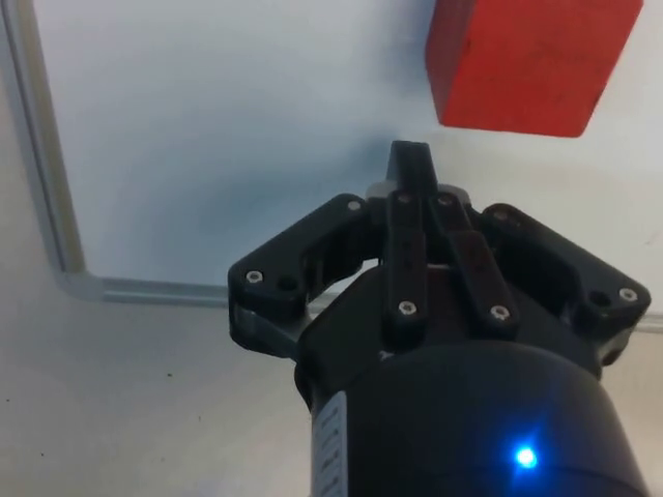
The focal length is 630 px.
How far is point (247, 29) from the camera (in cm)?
24.3
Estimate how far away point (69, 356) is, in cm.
39.7
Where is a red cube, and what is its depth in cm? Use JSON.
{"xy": [521, 66], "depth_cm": 19.5}
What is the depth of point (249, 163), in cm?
28.5
